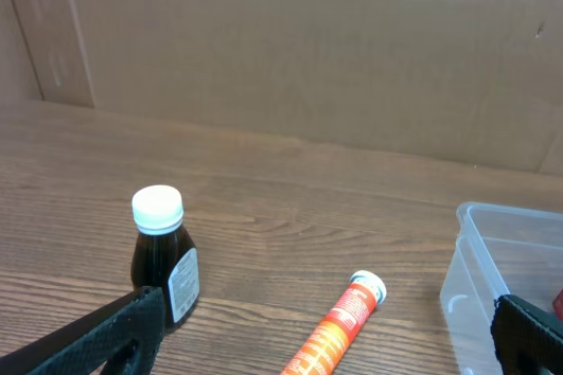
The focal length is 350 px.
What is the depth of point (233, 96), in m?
0.587
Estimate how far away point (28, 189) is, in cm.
38.8
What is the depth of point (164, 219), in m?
0.218
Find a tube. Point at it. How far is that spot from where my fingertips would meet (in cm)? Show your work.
Where the fingertips would meet: at (324, 307), depth ≈ 9.5 cm
Tube: at (332, 333), depth ≈ 24.5 cm
Forward = object depth − fingertip depth = 24.5 − 9.5 = 15.0 cm
Right of the fingertips ≈ 0.4 cm
Down from the fingertips ≈ 7.1 cm
Distance = √(forward² + right² + down²) = √(15.0² + 0.4² + 7.1²) = 16.6 cm
